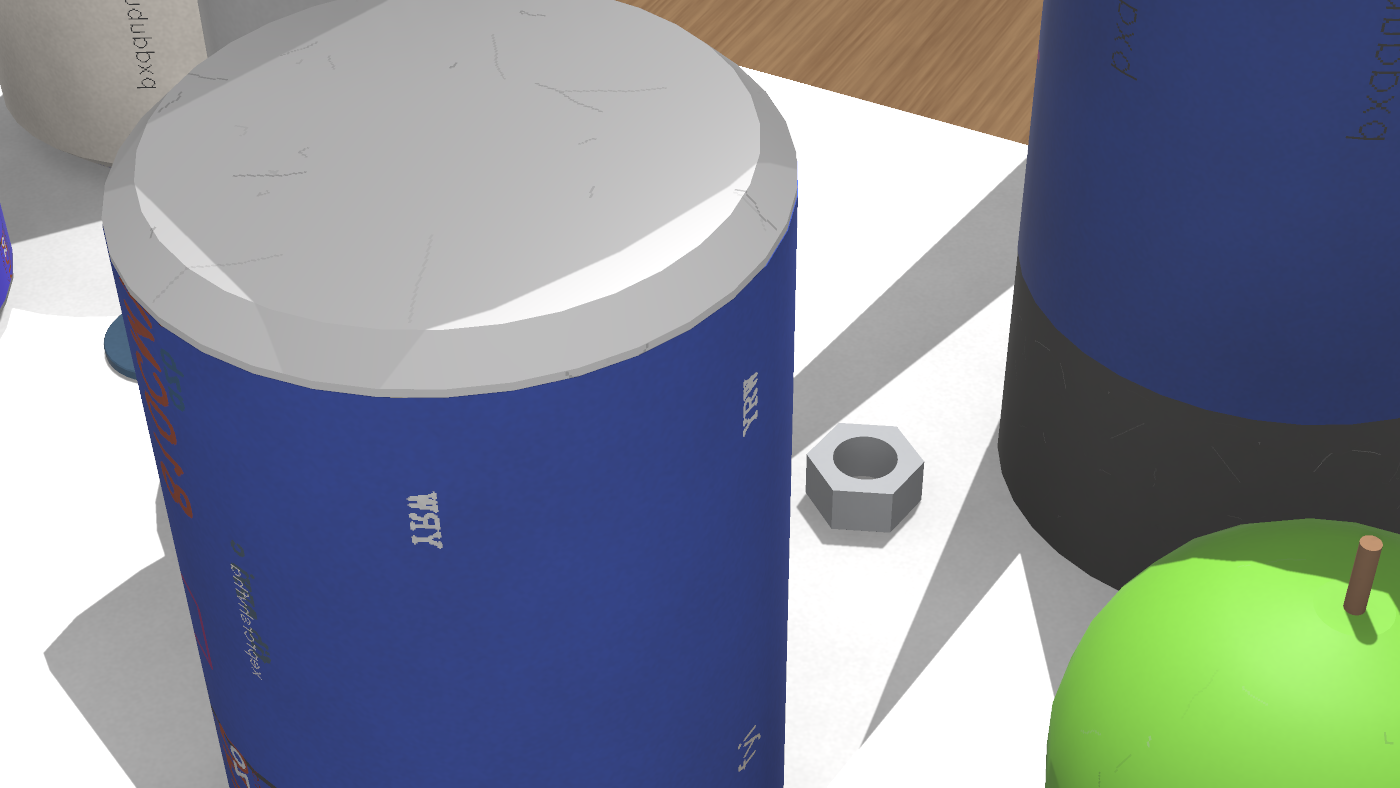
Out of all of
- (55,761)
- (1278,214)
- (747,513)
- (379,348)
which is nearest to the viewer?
(379,348)

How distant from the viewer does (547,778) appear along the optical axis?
0.804 ft

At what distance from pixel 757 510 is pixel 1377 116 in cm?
9.4

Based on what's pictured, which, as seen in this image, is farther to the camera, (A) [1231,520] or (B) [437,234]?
(A) [1231,520]

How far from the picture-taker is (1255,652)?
24.7 centimetres

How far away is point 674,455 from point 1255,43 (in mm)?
97

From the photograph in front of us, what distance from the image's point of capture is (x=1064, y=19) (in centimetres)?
29.5

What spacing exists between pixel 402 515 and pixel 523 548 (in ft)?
0.042

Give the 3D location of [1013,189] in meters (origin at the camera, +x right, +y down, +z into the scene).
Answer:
(0.059, -0.039, 0.416)

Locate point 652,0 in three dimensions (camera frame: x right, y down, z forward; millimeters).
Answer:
(-38, -316, 1761)

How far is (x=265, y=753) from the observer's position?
255 millimetres

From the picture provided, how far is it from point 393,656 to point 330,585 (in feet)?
0.036

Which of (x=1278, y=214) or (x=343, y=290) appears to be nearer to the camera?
(x=343, y=290)

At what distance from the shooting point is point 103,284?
1.299 ft

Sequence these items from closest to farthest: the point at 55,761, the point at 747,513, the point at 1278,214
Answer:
1. the point at 747,513
2. the point at 1278,214
3. the point at 55,761

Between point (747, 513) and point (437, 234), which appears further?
point (747, 513)

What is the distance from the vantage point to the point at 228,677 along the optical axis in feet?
0.826

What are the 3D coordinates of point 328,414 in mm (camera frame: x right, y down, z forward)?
(-36, 2, 211)

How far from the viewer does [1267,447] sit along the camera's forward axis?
1.005 ft

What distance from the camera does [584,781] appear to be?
247 millimetres

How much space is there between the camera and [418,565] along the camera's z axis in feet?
0.729

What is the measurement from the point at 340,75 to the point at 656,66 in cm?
3.5

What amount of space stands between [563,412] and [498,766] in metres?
0.050
